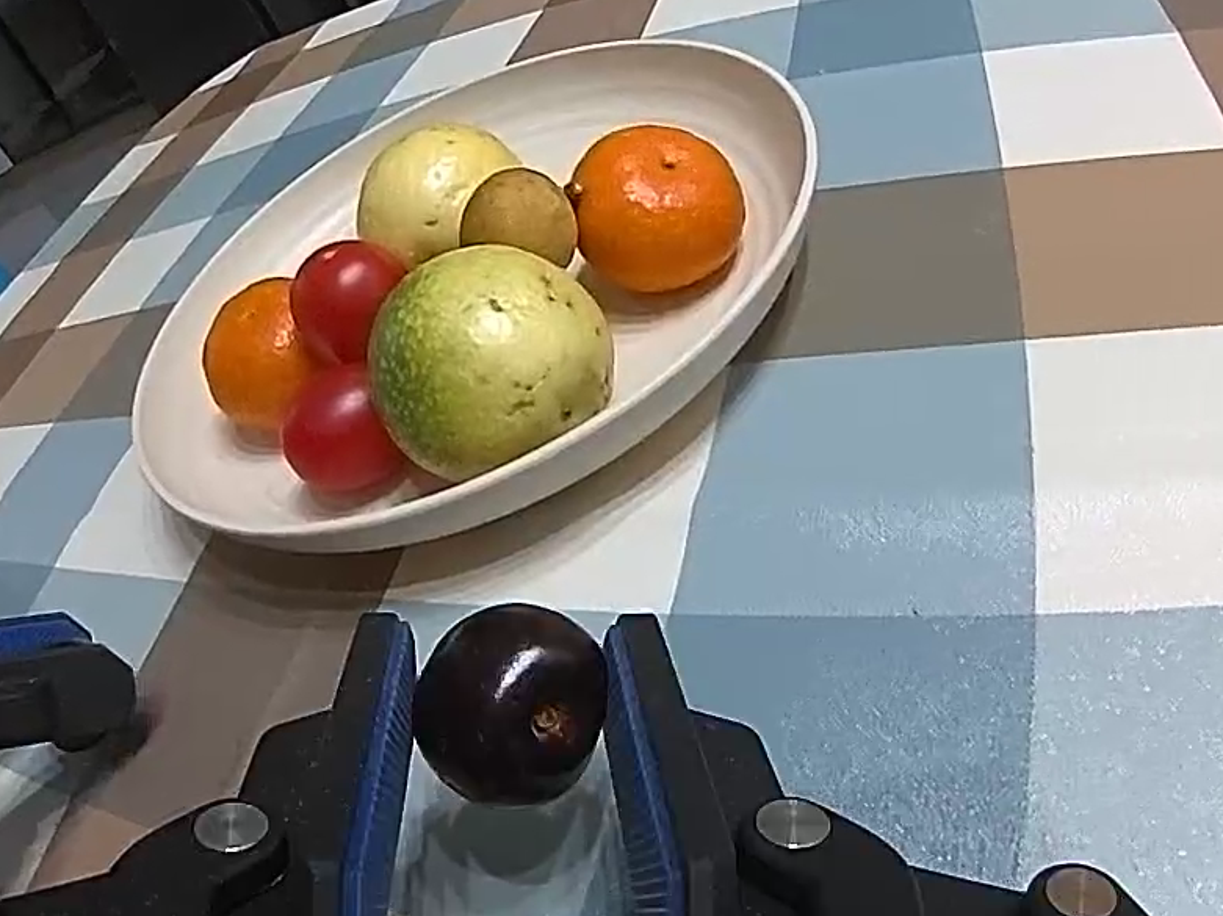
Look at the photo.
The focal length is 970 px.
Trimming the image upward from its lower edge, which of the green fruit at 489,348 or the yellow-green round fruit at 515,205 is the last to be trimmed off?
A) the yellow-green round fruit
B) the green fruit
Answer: A
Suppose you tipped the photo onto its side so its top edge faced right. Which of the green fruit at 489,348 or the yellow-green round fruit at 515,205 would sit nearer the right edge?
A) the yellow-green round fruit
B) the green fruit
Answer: A
